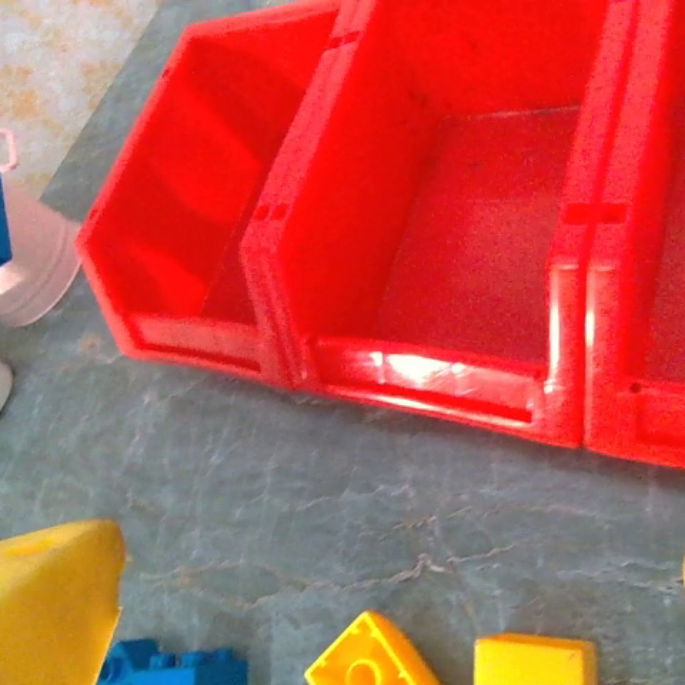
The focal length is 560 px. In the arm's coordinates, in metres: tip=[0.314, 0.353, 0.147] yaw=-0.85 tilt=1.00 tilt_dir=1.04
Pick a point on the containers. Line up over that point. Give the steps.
Containers: pixel (427, 378)
Going straight down, the gripper lands at: (562, 585)
Error right in the image ≈ -0.032 m
Error up in the image ≈ 0.068 m
Image right, in the arm's axes = (cos(yaw), sin(yaw)) = (cos(-0.85), sin(-0.85)) = (0.660, -0.751)
Image up, in the arm's axes = (-sin(yaw), cos(yaw)) = (0.751, 0.660)
Move = error right × image right + error up × image up = -0.032 × (0.660, -0.751) + 0.068 × (0.751, 0.660) = (0.030, 0.069) m
Goal = tip + move = (0.314, 0.353) + (0.030, 0.069) = (0.344, 0.422) m
Length of the move = √(0.030² + 0.069²) = 0.075 m
Lined up already (within 0.02 m)? 0.075 ≥ 0.02, so no
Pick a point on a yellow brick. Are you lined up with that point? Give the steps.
Yellow brick: pixel (370, 661)
Going straight down, the gripper lands at: (562, 585)
Error right in the image ≈ -0.065 m
Error up in the image ≈ -0.024 m
Image right, in the arm's axes = (cos(yaw), sin(yaw)) = (cos(-0.85), sin(-0.85)) = (0.660, -0.751)
Image up, in the arm's axes = (-sin(yaw), cos(yaw)) = (0.751, 0.660)
Move = error right × image right + error up × image up = -0.065 × (0.660, -0.751) + (-0.024) × (0.751, 0.660) = (-0.061, 0.033) m
Goal = tip + move = (0.314, 0.353) + (-0.061, 0.033) = (0.253, 0.386) m
Length of the move = √((-0.061)² + 0.033²) = 0.069 m
Lined up (within 0.02 m)? 0.069 ≥ 0.02, so no
